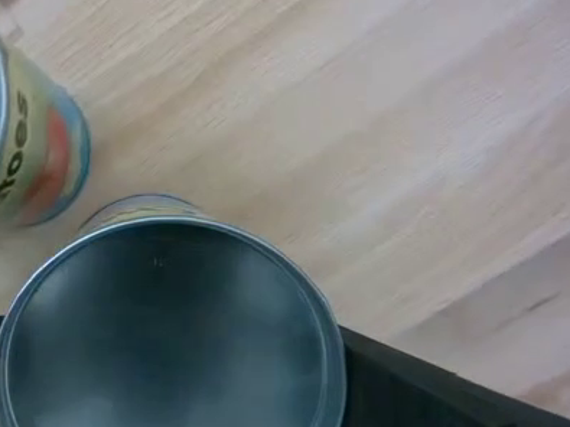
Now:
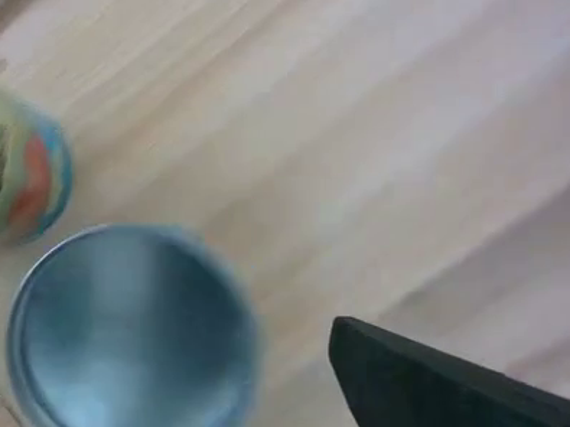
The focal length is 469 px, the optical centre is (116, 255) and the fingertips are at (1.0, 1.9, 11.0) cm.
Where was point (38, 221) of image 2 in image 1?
[53, 204]
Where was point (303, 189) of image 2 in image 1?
[335, 190]
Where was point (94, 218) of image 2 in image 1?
[112, 204]
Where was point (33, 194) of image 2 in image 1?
[52, 172]
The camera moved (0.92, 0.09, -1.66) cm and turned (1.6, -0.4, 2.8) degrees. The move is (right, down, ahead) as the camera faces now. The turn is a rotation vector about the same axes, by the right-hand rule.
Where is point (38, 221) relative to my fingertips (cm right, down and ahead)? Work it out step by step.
Match in image 1: (53, 204)
Lens distortion: small
Corrected for the turn = (53, 204) rotated by (-1.6, 0.4, -2.8) degrees = (54, 220)
Disparity in x = 54 - 38 = 16 px
Pixels from centre = 54 - 116 = -62 px
Depth = (focal length * move right - pixels from centre * move ahead) / disparity = (469 * 0.92 - (-62) * (-1.66)) / 16 = (431.48 - 102.92) / 16 = 328.56 / 16 = 20.5 cm
Right of the camera = (x - centre x) * depth / focal length = (38 - 116) * 20.5 / 469 = -3.4 cm
Down from the camera = (y - centre y) * depth / focal length = (221 - 255) * 20.5 / 469 = -1.5 cm
From the fingertips = (right, down, depth) - fingertips = (-3.4, -1.5, 20.5) - (1.0, 1.9, 11.0) = (-4.4, -3.4, 9.5) cm
If I closed now, would that point be between the fingertips? no
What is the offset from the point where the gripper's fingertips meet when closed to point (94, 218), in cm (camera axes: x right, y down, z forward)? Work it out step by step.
Match in image 1: (112, 204)
Lens distortion: small
Corrected for the turn = (112, 204) rotated by (-1.6, 0.4, -2.8) degrees = (113, 217)
Disparity in x = 113 - 94 = 19 px
Pixels from centre = 113 - 116 = -3 px
Depth = (focal length * move right - pixels from centre * move ahead) / disparity = (469 * 0.92 - (-3) * (-1.66)) / 19 = (431.48 - 4.98) / 19 = 426.5 / 19 = 22.4 cm
Right of the camera = (x - centre x) * depth / focal length = (94 - 116) * 22.4 / 469 = -1.1 cm
Down from the camera = (y - centre y) * depth / focal length = (218 - 255) * 22.4 / 469 = -1.8 cm
From the fingertips = (right, down, depth) - fingertips = (-1.1, -1.8, 22.4) - (1.0, 1.9, 11.0) = (-2.1, -3.7, 11.4) cm
If I closed now, would that point be between the fingertips? no
